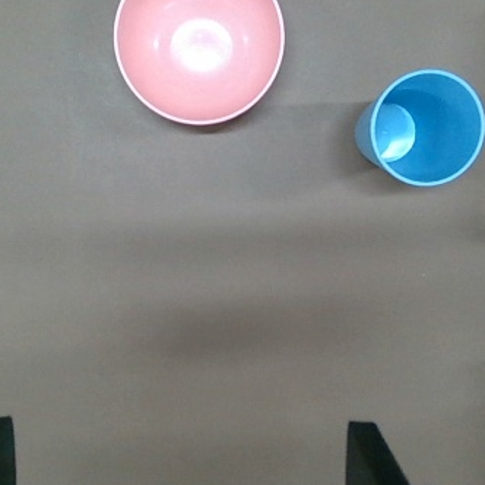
Question: The distance from the gripper fingertips to the pink bowl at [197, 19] is what?
Answer: Approx. 39.6 centimeters.

Question: Which horizontal and vertical shift centers the end effector on the blue cup?
Answer: Right: 18.8 centimeters; up: 10.5 centimeters.

Question: In this picture, how far from the camera is the blue cup?
Answer: Approx. 49.4 centimeters.

